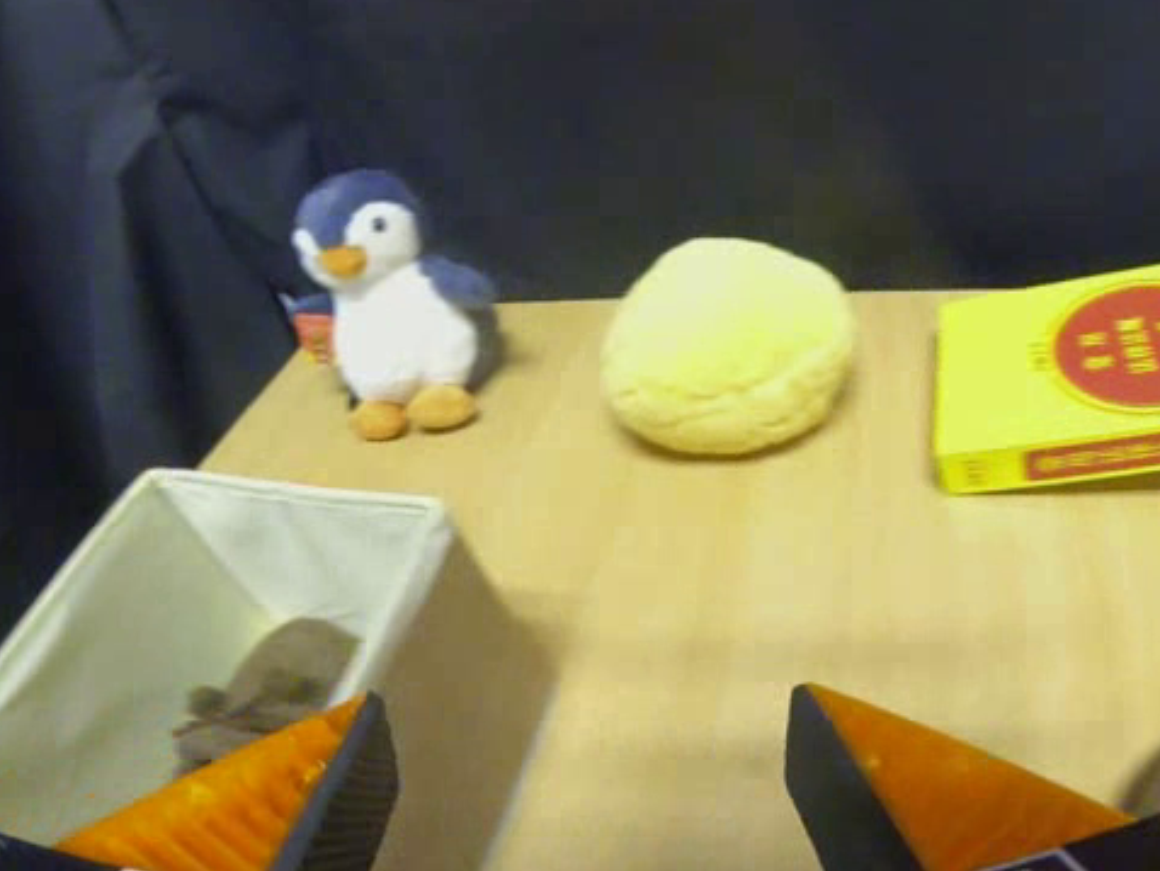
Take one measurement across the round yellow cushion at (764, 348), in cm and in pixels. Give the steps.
True size ≈ 16.0 cm
Opposite edges: (600, 348), (855, 348)
Apparent size = 855 - 600 = 255 px
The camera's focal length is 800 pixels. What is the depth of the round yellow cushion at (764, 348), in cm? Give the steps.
Depth = focal length · true size / apparent size = 800 · 16.0 / 255 = 50.2 cm
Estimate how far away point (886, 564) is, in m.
0.418
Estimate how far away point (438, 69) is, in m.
0.733
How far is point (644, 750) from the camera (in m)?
0.358
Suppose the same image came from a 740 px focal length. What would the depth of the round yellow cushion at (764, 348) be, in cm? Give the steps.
Depth = focal length · true size / apparent size = 740 · 16.0 / 255 = 46.4 cm
